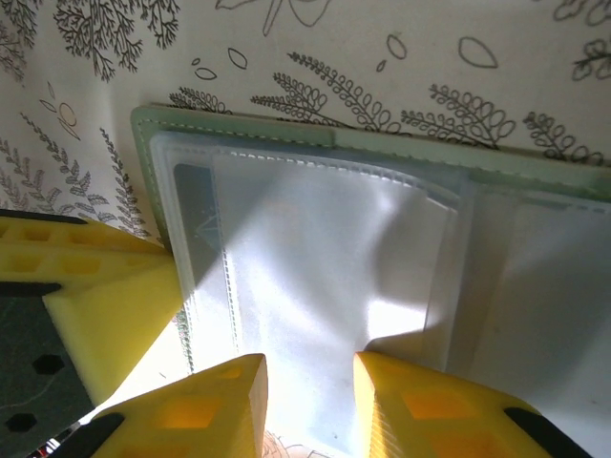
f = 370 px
In terms of distance from the camera, does the point at (x=190, y=305) exceed the point at (x=158, y=76)? (yes/no)
Yes
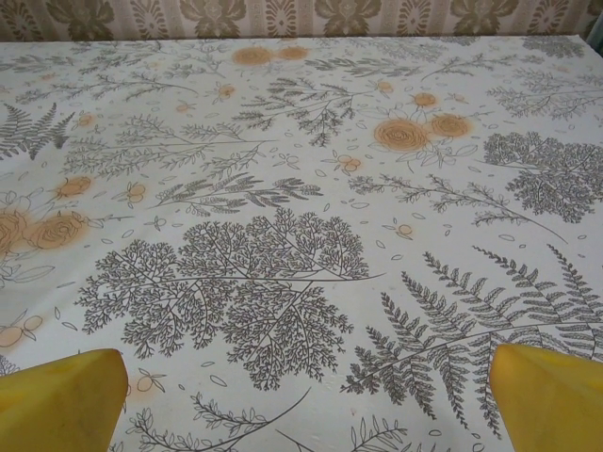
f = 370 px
In terms of distance from the camera, does the point at (x=320, y=154) exceed the point at (x=84, y=232)? (yes/no)
Yes
